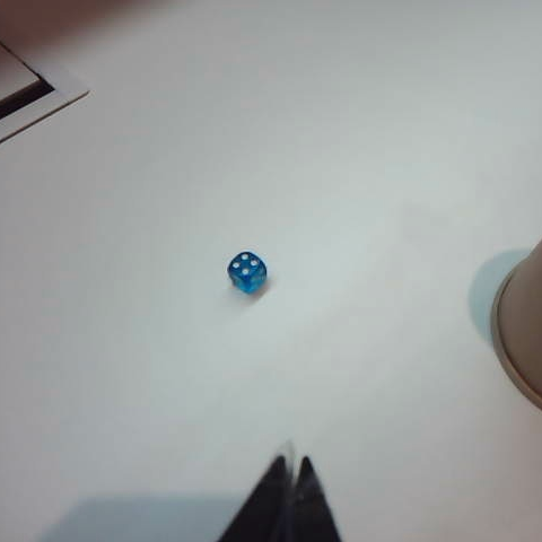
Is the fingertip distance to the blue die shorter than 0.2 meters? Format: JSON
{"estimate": true}
